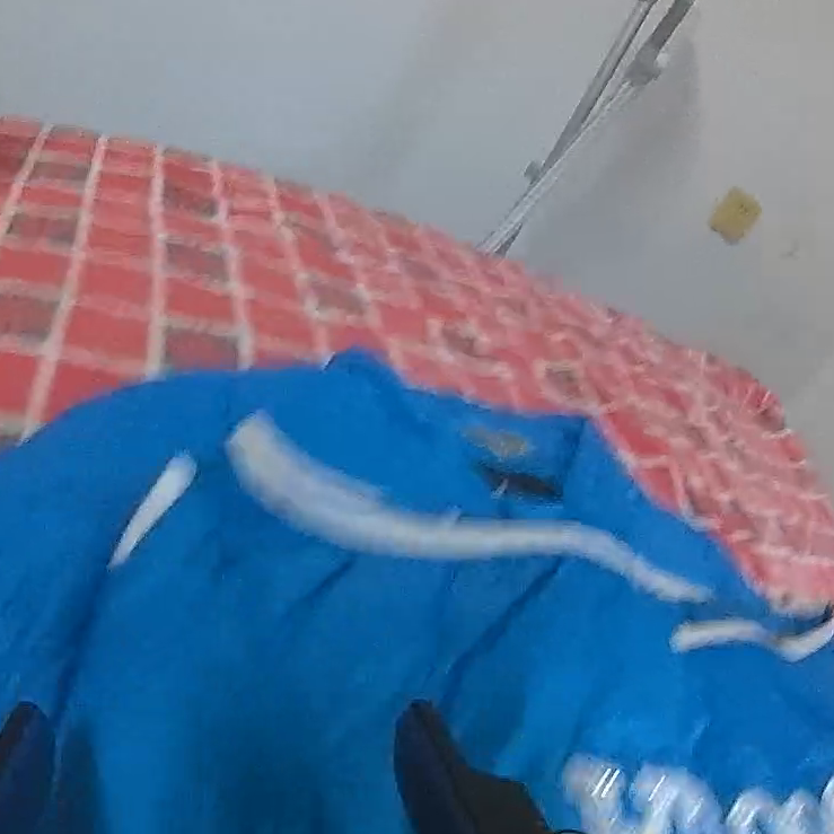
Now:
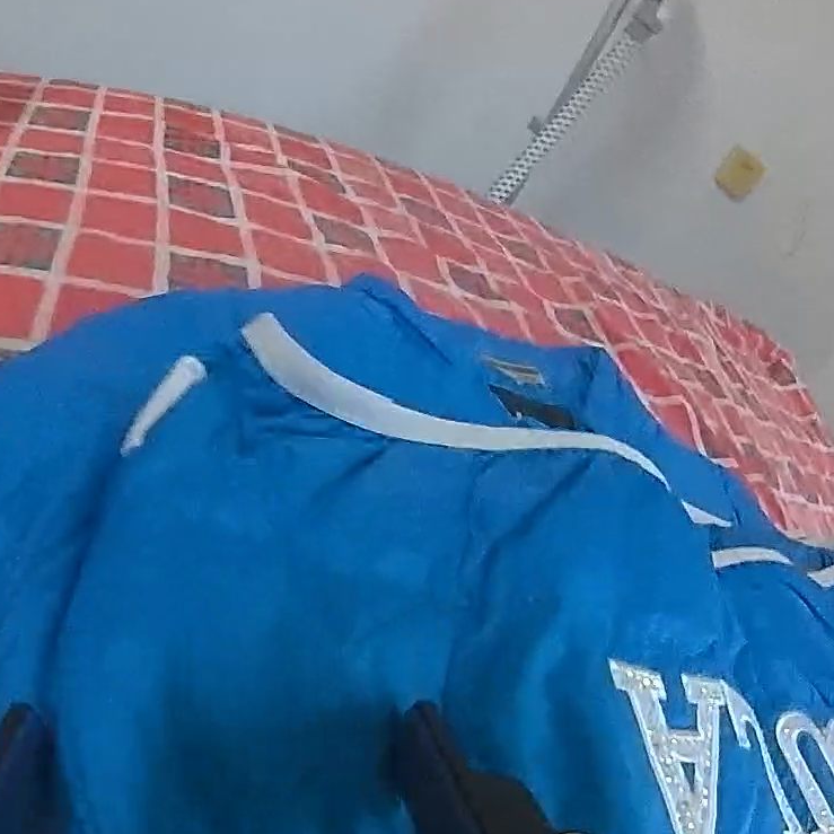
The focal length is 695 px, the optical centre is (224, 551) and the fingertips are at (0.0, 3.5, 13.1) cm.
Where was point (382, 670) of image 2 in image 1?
[347, 771]
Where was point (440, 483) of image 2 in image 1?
[413, 593]
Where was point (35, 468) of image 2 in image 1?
[31, 572]
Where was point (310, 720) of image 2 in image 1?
[285, 825]
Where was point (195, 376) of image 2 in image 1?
[184, 481]
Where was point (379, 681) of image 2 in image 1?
[344, 780]
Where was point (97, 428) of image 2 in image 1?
[91, 530]
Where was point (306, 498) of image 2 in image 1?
[284, 608]
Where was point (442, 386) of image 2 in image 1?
[425, 471]
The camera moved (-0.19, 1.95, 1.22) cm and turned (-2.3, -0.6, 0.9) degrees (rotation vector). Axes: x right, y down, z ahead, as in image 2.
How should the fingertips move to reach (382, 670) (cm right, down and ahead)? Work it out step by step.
Match in image 1: (347, 771)
Lens distortion: too large to triangulate
Depth by eye ≈ 13.7 cm
Right of the camera = (x − centre x) × depth ÷ focal length = (382 − 224) × 13.7 ÷ 695 = 3.1 cm
Down from the camera = (y − centre y) × depth ÷ focal length = (670 − 551) × 13.7 ÷ 695 = 2.3 cm
Offset = (right, down, depth) − fingertips = (3.1, 2.3, 13.7) − (0.0, 3.5, 13.1) = (3.1, -1.2, 0.6) cm
Is that point where the fingertips would close? maybe
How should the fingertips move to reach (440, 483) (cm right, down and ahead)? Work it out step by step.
Match in image 1: (413, 593)
Lens distortion: small
With the camera's turn undone = (413, 593) rotated by (2.3, 0.6, -0.9) degrees = (421, 562)
Parallax in y = 562 − 483 = 79 px
Pixels from centre = 562 − 551 = 11 px
Depth = (focal length × move down − pixels from centre × move ahead) ÷ parallax = (695 × 1.95 − 11 × 1.22) ÷ 79 = (1355.25 − 13.42) ÷ 79 = 1341.83 ÷ 79 = 17.0 cm
Right of the camera ≈ 5.5 cm
Down from the camera ≈ -1.7 cm
Offset = (right, down, depth) − fingertips = (5.5, -1.7, 17.0) − (0.0, 3.5, 13.1) = (5.5, -5.2, 3.9) cm
Is that point where the fingertips would close? no
